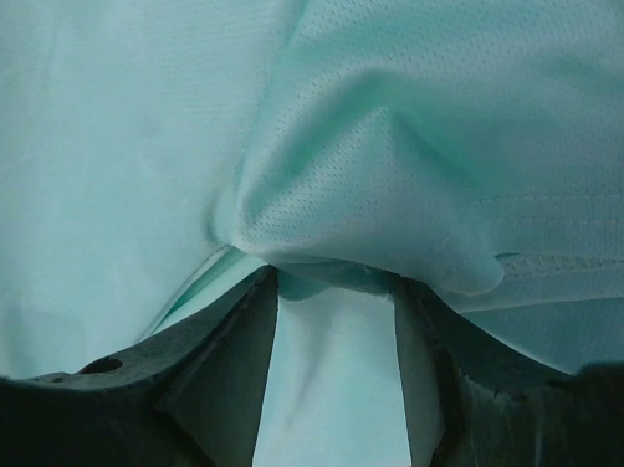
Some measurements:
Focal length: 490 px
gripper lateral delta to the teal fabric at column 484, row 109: Right: 37 millimeters.
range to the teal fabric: 118 millimeters.
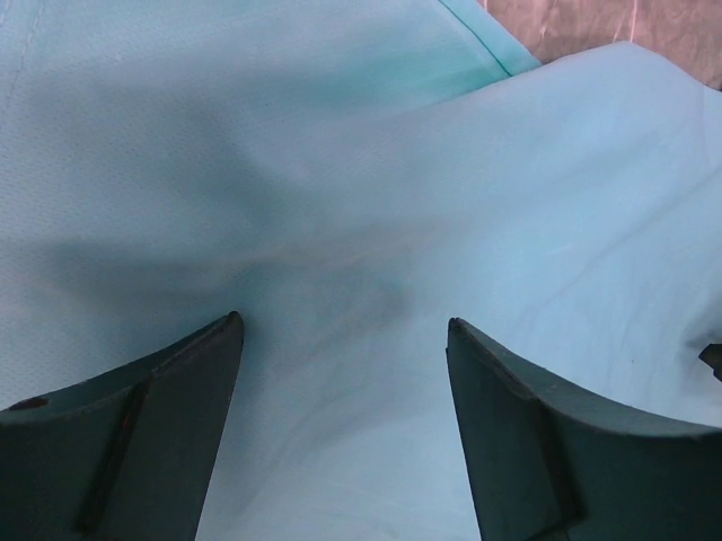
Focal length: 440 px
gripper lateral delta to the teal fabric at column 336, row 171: Left: 3 millimeters.
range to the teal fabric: 156 millimeters.
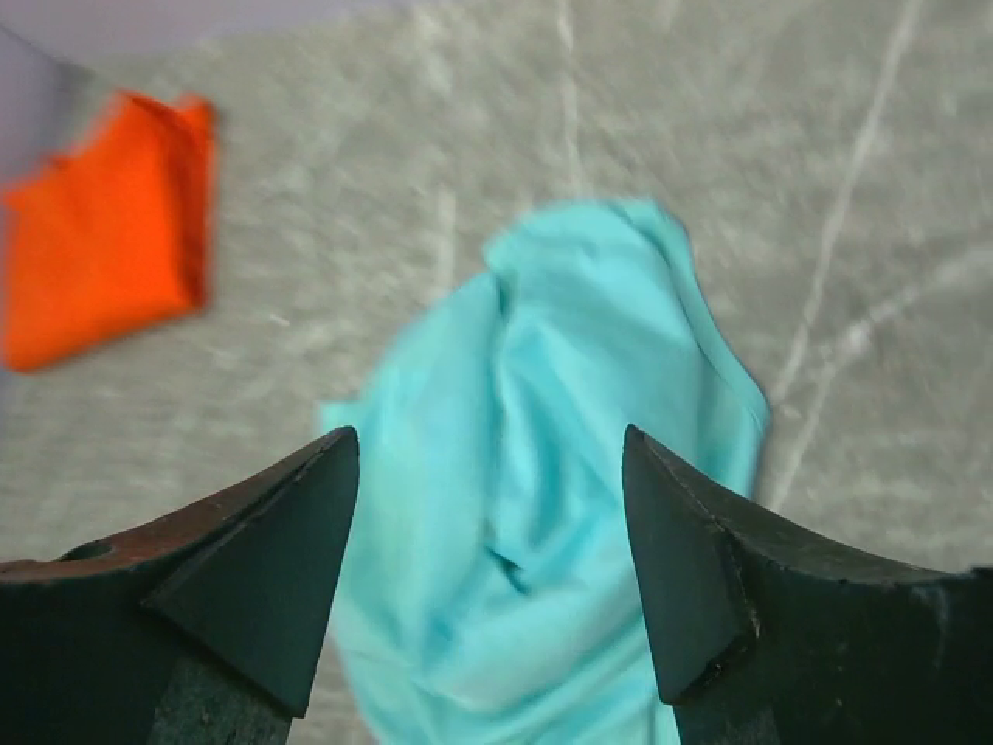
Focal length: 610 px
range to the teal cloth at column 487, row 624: 301 millimeters.
